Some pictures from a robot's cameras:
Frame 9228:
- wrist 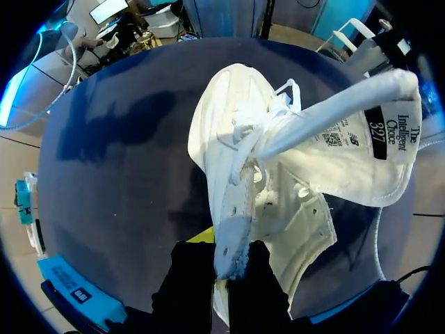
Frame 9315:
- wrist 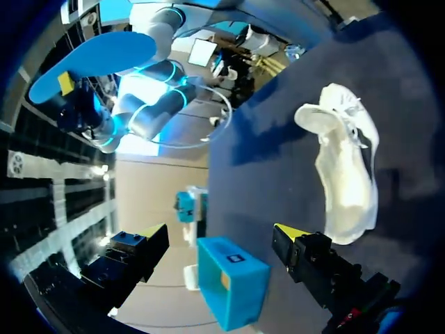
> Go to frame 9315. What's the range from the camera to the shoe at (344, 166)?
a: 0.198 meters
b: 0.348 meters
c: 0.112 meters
a
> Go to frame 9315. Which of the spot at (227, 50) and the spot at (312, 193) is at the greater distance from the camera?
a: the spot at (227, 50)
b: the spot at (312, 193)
a
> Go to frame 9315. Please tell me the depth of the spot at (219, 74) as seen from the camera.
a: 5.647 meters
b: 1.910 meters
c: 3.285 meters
b
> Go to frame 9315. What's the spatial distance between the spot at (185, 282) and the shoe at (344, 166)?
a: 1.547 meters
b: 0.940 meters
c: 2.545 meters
c
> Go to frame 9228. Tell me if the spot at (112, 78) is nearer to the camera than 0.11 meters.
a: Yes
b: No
b
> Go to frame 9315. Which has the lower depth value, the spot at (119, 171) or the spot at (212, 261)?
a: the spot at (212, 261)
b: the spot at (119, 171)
a
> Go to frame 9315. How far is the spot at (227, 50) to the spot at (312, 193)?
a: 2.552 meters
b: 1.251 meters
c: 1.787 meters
a
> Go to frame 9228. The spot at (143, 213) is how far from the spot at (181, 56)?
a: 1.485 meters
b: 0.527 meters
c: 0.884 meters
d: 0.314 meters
d
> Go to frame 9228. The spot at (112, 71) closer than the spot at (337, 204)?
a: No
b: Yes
a
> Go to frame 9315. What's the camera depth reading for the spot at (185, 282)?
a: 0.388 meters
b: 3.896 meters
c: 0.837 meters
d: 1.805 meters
d
